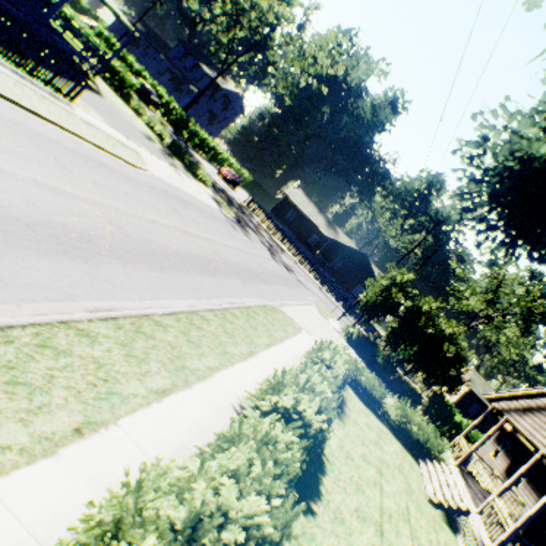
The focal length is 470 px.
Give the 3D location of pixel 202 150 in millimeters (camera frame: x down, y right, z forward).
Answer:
(-15387, -8323, 62371)

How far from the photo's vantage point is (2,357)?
657cm

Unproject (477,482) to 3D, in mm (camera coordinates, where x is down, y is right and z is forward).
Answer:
(11172, 10907, 23002)

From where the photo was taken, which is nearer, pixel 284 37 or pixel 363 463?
pixel 363 463

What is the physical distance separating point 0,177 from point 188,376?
588 cm

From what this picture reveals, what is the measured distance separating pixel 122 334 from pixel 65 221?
157 inches

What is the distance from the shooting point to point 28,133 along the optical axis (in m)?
15.1

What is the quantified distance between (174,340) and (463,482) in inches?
607

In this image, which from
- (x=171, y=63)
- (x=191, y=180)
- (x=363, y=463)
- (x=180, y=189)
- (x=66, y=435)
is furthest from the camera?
(x=171, y=63)

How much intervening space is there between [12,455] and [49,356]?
202 cm

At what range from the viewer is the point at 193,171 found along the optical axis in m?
39.2

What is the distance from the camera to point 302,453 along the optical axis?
31.2ft

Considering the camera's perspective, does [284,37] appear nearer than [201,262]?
No

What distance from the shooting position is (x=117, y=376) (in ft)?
26.7

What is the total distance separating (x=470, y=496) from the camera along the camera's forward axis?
18.3 meters

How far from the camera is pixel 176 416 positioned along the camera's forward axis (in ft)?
27.8

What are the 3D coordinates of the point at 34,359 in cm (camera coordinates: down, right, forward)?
(121, -319, 700)

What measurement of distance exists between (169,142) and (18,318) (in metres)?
34.4

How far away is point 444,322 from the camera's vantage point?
3427 cm

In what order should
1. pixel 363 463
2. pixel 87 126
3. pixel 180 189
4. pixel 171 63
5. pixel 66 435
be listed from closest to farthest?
pixel 66 435, pixel 363 463, pixel 87 126, pixel 180 189, pixel 171 63

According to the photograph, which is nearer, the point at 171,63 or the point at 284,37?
the point at 284,37

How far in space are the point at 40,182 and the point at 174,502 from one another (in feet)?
32.3

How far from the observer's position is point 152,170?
26325 millimetres
